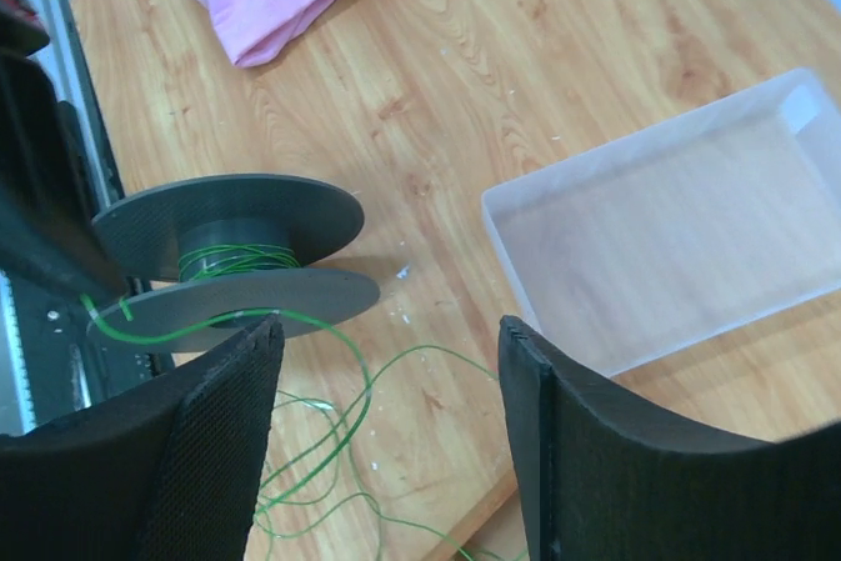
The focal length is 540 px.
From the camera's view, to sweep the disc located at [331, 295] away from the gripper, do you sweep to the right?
no

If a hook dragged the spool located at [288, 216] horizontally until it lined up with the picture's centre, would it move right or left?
right

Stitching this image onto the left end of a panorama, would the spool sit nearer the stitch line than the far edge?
no

